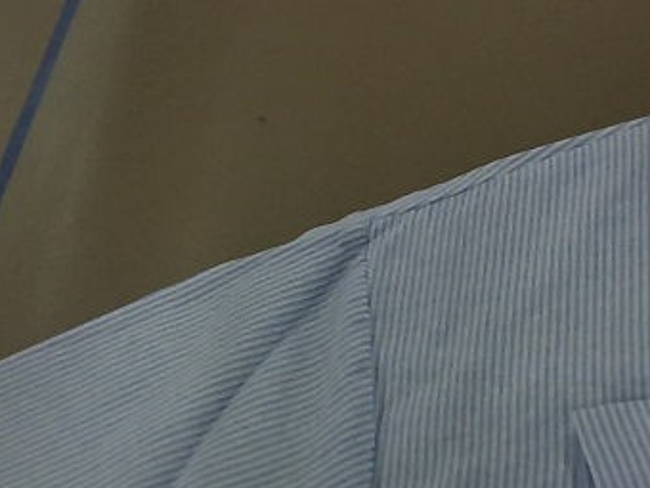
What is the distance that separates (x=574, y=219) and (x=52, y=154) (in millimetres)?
223

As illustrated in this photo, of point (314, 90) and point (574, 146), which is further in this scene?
point (314, 90)

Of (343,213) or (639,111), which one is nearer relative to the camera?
(639,111)

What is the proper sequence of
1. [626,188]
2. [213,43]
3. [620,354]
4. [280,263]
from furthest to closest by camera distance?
[213,43]
[280,263]
[626,188]
[620,354]

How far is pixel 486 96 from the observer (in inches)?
12.17

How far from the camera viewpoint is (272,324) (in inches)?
11.35

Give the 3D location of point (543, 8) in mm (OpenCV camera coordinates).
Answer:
(81, -87, 321)

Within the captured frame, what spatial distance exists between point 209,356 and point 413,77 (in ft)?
0.41

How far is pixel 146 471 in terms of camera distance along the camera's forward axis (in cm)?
27.6

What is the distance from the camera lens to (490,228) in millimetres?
277

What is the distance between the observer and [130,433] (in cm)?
28.5

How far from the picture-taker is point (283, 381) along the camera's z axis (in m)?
0.28

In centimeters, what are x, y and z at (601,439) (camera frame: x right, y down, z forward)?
(7.3, 5.2, 22.9)

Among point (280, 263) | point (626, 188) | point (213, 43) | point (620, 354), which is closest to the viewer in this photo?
point (620, 354)

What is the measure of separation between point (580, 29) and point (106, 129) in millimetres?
195

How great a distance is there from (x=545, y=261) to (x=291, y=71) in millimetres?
141

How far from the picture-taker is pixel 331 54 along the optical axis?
13.78 inches

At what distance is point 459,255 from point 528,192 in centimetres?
3.0

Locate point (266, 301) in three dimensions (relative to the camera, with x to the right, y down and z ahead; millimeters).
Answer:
(-19, 19, 294)

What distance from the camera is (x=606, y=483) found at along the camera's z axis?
22.2 centimetres

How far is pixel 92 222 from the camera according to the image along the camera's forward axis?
0.35 metres

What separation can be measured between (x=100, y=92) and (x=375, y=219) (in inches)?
6.25

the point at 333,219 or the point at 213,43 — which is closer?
the point at 333,219
